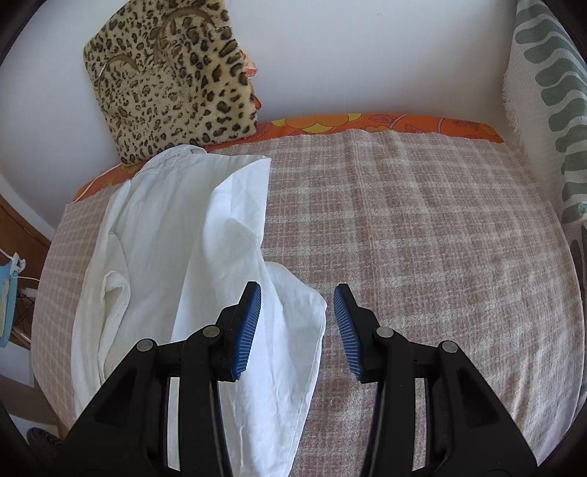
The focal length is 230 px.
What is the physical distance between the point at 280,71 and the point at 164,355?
1.419 feet

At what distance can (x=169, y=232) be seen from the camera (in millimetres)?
248

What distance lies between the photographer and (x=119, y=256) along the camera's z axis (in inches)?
9.62

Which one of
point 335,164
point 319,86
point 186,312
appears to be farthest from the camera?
point 319,86

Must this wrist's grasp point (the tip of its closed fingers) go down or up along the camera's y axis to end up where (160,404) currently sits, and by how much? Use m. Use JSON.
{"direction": "down", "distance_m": 0.019}

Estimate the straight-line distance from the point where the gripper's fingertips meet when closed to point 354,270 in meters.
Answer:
0.09

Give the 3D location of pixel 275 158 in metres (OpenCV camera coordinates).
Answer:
(-0.027, -0.103, 0.301)

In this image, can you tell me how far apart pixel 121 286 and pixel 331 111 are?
456 millimetres

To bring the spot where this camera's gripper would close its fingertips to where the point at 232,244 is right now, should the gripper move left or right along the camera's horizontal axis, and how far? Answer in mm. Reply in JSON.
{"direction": "left", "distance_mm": 57}

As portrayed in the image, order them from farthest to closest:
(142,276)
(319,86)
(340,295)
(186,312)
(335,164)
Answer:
(319,86)
(335,164)
(142,276)
(186,312)
(340,295)

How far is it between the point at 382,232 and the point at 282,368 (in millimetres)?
156

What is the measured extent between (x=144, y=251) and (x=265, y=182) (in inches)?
7.02

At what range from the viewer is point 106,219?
0.913ft

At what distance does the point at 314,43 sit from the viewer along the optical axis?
28.9cm

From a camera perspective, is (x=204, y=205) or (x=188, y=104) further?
(x=188, y=104)

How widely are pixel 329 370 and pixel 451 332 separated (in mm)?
112

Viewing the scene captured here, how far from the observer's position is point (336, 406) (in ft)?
0.45

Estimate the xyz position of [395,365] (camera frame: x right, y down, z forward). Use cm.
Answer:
(3.2, 4.2, 5.7)

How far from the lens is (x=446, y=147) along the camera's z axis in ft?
0.87

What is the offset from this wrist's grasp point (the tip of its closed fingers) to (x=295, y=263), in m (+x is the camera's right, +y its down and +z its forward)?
(0.000, -0.007, 0.090)

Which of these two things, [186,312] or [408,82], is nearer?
[186,312]

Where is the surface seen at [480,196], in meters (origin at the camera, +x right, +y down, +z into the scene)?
(0.235, -0.046, 0.214)

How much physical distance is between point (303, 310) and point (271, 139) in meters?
0.26

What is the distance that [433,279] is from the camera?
181 millimetres

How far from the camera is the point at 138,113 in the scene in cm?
32.4

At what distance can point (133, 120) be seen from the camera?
334 mm

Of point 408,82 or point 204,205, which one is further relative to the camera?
point 408,82
